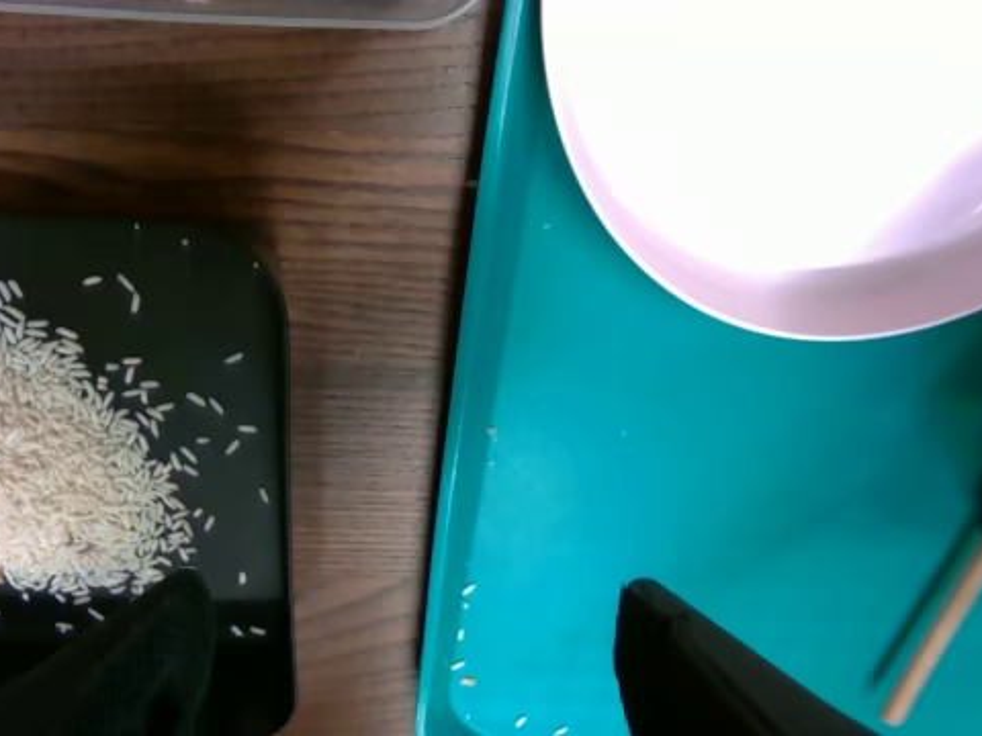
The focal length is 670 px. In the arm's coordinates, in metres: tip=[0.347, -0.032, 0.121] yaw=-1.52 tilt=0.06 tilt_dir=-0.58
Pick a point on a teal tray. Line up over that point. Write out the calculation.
Teal tray: pixel (704, 456)
Spot straight below the gripper: (402, 316)
Offset right in the picture: about 0.108 m
Offset up in the picture: about -0.052 m
Picture right, in the arm's axes = (cos(yaw), sin(yaw)) = (cos(-1.52), sin(-1.52)) = (0.051, -0.999)
Picture up, in the arm's axes = (-sin(yaw), cos(yaw)) = (0.999, 0.051)
Move = offset right * picture right + offset up * picture up = 0.108 * (0.051, -0.999) + (-0.052) * (0.999, 0.051) = (-0.046, -0.111) m
Target = tip + move = (0.347, -0.032) + (-0.046, -0.111) = (0.301, -0.143) m
Distance to move = sqrt((-0.046)^2 + (-0.111)^2) = 0.120 m
Lined up before the move (within 0.02 m)? 0.120 >= 0.02, so no
